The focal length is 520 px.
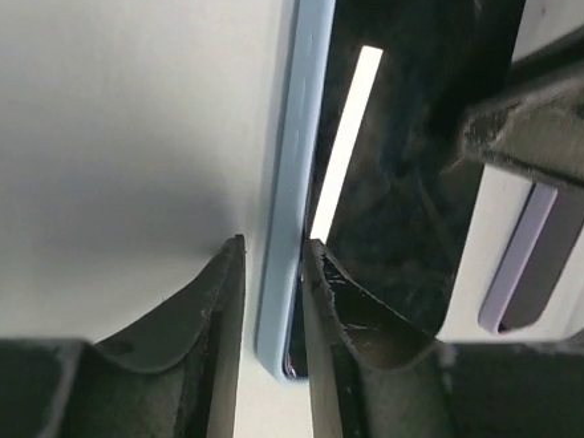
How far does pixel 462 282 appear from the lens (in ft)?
0.906

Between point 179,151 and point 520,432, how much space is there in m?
0.107

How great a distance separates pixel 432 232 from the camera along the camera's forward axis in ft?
0.614

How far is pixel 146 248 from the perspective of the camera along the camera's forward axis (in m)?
0.132

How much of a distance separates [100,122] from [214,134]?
0.031m

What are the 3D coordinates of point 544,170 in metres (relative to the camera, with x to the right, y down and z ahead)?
(0.077, -0.015, 0.160)

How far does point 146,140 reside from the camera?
0.119 m

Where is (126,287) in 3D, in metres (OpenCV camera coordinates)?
(-0.042, 0.017, 0.132)

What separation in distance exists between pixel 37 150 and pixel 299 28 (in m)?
0.072

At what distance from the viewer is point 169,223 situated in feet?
0.438

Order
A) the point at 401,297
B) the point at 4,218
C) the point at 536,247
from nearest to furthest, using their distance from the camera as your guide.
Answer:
the point at 4,218, the point at 401,297, the point at 536,247

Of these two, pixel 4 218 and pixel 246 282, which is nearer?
pixel 4 218

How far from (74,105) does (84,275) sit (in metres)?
0.041

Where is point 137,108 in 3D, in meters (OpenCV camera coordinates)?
(-0.035, -0.025, 0.114)

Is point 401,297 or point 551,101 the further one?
point 401,297

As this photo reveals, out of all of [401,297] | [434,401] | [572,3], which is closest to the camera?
[434,401]

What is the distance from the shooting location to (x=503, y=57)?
17.0 centimetres

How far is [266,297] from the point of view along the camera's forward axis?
0.168 meters

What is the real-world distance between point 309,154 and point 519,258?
0.199 metres

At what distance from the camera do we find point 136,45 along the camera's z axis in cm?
10.8

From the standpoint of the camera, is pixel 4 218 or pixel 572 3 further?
pixel 572 3

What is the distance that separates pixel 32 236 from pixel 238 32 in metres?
0.067

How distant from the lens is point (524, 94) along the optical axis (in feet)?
0.498
